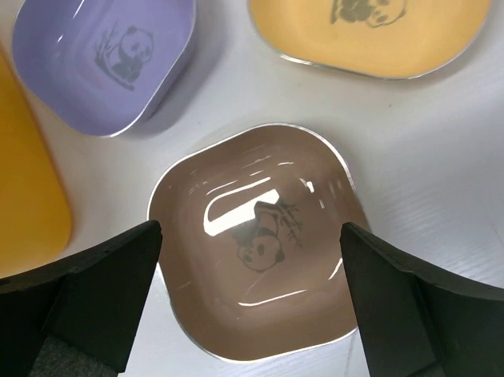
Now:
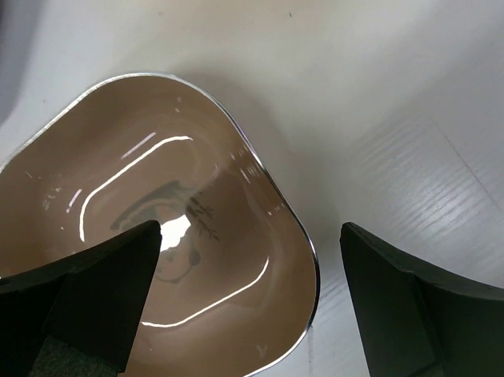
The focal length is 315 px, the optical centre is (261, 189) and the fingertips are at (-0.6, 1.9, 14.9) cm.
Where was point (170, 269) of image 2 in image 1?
[258, 261]
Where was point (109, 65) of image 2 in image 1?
[256, 116]
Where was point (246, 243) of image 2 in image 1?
[322, 254]
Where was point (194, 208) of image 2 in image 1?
[289, 220]
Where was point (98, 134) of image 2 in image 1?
[237, 157]
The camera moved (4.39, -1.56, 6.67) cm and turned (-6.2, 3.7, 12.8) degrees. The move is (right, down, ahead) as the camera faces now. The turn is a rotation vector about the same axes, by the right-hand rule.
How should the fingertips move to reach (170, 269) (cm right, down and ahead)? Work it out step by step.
Same point in image 1: (258, 261)
Lens distortion: small
Without the rotation = (258, 261) rotated by (6.2, -3.7, -12.8) degrees = (250, 227)
Disparity in x = 250 − 170 = 80 px
Pixels from centre = 250 − 261 = -11 px
Depth = (focal length × move right − pixels from centre × move ahead) / disparity = (315 × 4.39 − (-11) × 6.67) / 80 = (1382.85 − (-73.37)) / 80 = 1456.22 / 80 = 18.2 cm
Right of the camera = (x − centre x) × depth / focal length = (170 − 261) × 18.2 / 315 = -5.3 cm
Down from the camera = (y − centre y) × depth / focal length = (269 − 189) × 18.2 / 315 = 4.6 cm
Offset = (right, down, depth) − fingertips = (-5.3, 4.6, 18.2) − (-0.6, 1.9, 14.9) = (-4.7, 2.7, 3.3) cm
Would closing now pinch that exact spot? no
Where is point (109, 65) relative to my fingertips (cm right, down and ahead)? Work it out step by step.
Same point in image 1: (256, 116)
Lens distortion: small
Without the rotation = (256, 116) rotated by (6.2, -3.7, -12.8) degrees = (215, 84)
Disparity in x = 215 − 109 = 106 px
Pixels from centre = 215 − 261 = -46 px
Depth = (focal length × move right − pixels from centre × move ahead) / disparity = (315 × 4.39 − (-46) × 6.67) / 106 = (1382.85 − (-306.82)) / 106 = 1689.67 / 106 = 15.9 cm
Right of the camera ≈ -7.8 cm
Down from the camera ≈ -6.4 cm
Offset = (right, down, depth) − fingertips = (-7.8, -6.4, 15.9) − (-0.6, 1.9, 14.9) = (-7.2, -8.3, 1.0) cm
Would closing now pinch that exact spot? no
